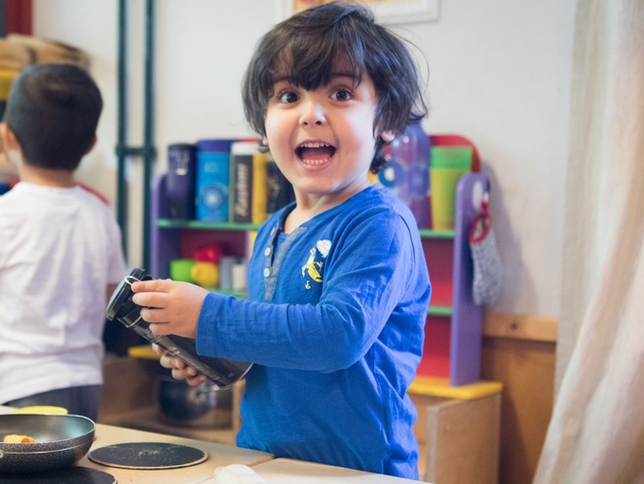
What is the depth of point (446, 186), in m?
2.613
